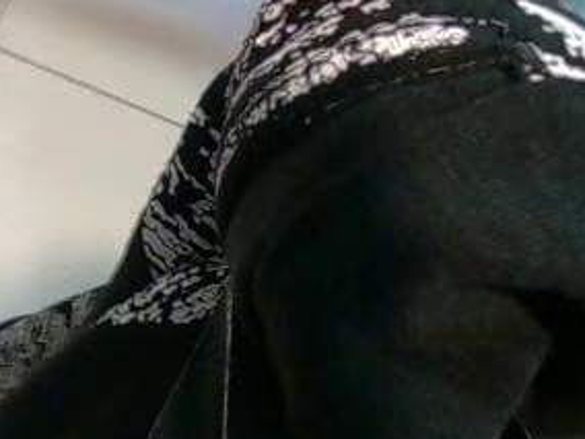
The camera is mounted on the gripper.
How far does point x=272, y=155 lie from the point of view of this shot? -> Around 3 inches
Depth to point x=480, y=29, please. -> Around 3 inches
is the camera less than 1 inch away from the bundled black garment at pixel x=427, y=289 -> No
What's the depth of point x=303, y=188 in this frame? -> Around 3 inches
